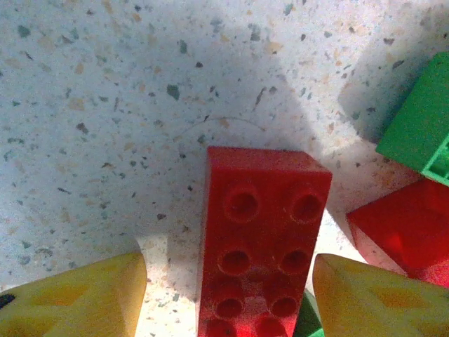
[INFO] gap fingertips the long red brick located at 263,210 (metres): 0.033
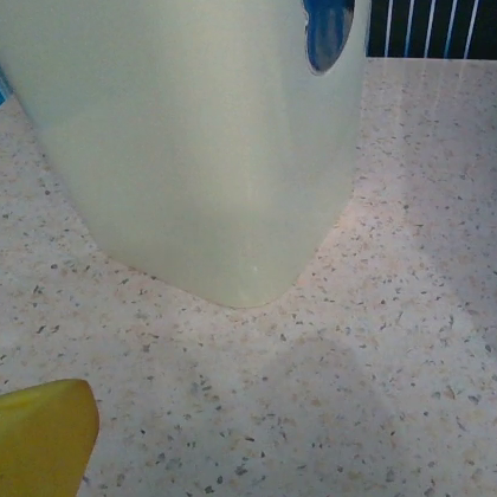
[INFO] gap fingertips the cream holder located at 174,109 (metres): 0.101
